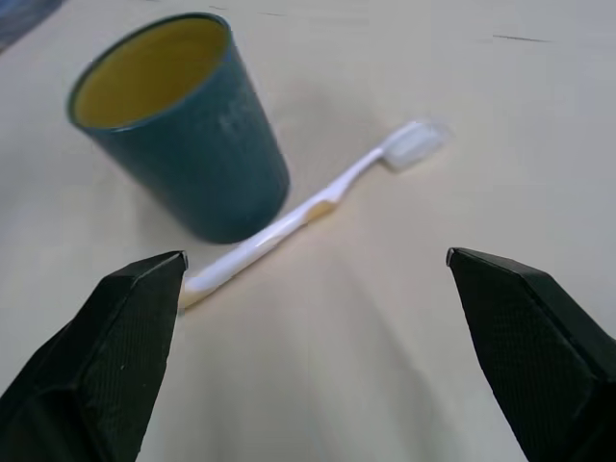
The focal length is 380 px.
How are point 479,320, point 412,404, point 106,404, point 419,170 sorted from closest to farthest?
point 106,404
point 479,320
point 412,404
point 419,170

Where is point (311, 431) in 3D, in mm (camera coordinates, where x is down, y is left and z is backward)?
(86, -4, -161)

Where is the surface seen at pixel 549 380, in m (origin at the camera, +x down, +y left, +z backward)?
(0.026, -0.042, -0.064)

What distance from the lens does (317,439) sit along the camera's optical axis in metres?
0.158

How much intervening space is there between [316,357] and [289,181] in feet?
0.345

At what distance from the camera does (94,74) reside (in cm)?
18.2

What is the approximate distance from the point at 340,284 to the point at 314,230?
0.038 meters

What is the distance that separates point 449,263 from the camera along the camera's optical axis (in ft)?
0.348

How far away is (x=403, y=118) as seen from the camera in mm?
240

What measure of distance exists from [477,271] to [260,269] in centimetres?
14.1

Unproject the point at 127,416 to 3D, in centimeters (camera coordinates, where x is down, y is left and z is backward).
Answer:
(3.3, 3.1, -6.7)

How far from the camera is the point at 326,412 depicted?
16.3 cm

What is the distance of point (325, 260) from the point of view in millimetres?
205

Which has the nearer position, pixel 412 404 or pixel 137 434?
pixel 137 434

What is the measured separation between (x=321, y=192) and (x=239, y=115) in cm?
6.3

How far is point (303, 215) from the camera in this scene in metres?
0.206

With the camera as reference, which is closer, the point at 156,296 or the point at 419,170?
the point at 156,296

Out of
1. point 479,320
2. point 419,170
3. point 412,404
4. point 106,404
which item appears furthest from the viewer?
point 419,170

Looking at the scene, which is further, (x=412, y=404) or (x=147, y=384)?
(x=412, y=404)

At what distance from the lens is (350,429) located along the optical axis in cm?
15.6

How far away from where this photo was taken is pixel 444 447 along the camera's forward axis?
141 millimetres

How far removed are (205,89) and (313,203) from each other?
0.083 meters

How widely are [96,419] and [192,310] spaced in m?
0.158
